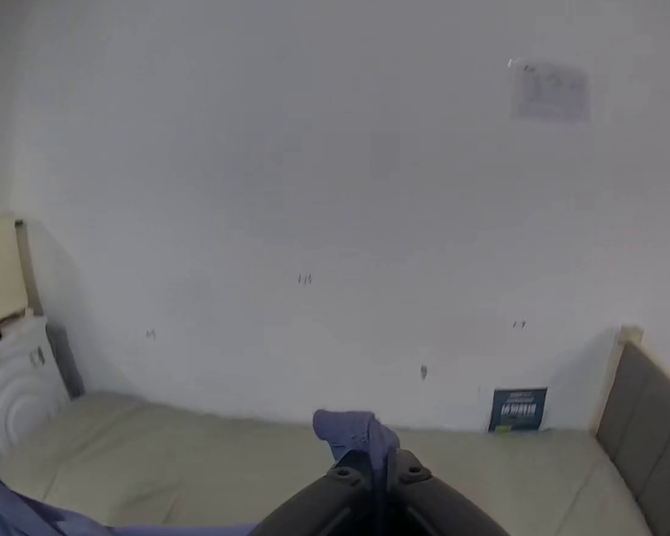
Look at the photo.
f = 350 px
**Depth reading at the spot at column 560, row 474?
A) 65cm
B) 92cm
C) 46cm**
A

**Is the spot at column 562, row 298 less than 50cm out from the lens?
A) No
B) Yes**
A

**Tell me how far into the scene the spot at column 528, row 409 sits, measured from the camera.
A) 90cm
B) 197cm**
A

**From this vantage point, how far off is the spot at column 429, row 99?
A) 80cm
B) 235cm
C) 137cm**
A

